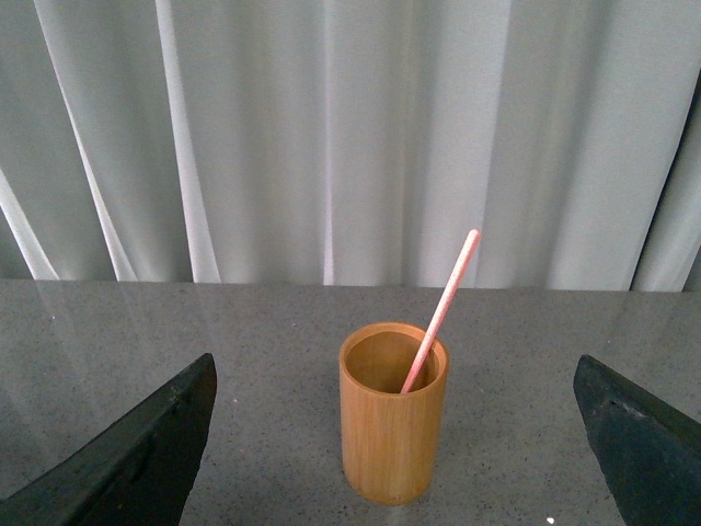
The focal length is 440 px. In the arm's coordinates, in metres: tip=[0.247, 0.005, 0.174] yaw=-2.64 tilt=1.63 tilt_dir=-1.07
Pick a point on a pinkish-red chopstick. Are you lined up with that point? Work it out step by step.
Pinkish-red chopstick: at (473, 238)
Where the gripper would land if it went straight down: below the image
Error right in the image ~ 0.076 m
Error up in the image ~ 0.206 m
Image right, in the arm's axes = (cos(yaw), sin(yaw)) = (cos(-2.64), sin(-2.64)) = (-0.877, -0.481)
Image up, in the arm's axes = (-sin(yaw), cos(yaw)) = (0.481, -0.877)
Move = error right * image right + error up * image up = 0.076 * (-0.877, -0.481) + 0.206 * (0.481, -0.877) = (0.032, -0.217) m
Target = tip + move = (0.247, 0.005) + (0.032, -0.217) = (0.279, -0.212) m
Length of the move = sqrt(0.032**2 + (-0.217)**2) = 0.219 m
Lined up (within 0.02 m)? 0.219 >= 0.02, so no
